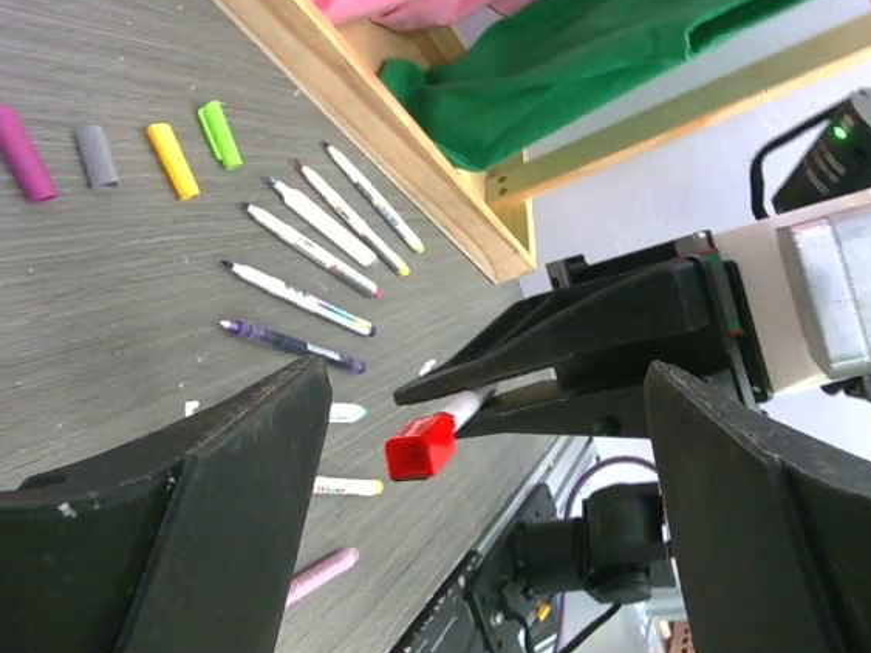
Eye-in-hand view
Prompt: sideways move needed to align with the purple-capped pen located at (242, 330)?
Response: left by 14.4cm

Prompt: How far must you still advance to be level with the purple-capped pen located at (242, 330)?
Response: ~12.6cm

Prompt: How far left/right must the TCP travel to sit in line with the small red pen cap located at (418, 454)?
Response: left by 1.9cm

